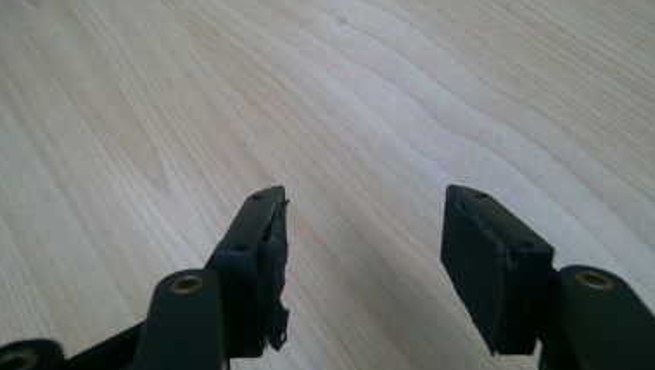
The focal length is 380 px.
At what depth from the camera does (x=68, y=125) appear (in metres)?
0.182

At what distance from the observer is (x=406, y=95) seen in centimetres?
16.5

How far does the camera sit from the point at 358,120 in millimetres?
164

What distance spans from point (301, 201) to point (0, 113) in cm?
16.2

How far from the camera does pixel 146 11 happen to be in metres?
0.199

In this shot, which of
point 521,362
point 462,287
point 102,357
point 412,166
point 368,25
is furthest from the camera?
point 368,25

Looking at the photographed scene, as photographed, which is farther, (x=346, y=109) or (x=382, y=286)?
(x=346, y=109)

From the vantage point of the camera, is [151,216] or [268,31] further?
[268,31]

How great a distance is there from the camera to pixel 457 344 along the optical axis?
132 mm

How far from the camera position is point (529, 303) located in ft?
0.227

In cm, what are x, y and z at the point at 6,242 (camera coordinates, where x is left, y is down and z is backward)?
(14.2, 2.6, -16.6)

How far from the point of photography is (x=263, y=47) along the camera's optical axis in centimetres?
18.2

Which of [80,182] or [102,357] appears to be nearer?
[102,357]

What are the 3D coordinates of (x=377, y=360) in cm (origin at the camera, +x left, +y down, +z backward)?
(-1.8, 6.3, -13.3)

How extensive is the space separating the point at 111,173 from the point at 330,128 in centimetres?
10.1

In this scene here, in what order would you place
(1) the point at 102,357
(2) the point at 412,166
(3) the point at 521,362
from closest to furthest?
(1) the point at 102,357 → (3) the point at 521,362 → (2) the point at 412,166

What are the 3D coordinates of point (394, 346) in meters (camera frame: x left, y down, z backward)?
(-0.024, 0.058, -0.134)

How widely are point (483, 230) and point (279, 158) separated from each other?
0.103m

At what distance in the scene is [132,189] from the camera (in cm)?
16.7

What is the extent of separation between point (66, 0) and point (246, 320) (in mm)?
227

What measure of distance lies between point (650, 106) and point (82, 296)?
245mm

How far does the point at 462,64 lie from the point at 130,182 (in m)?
0.157

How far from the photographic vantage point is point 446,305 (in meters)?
0.136
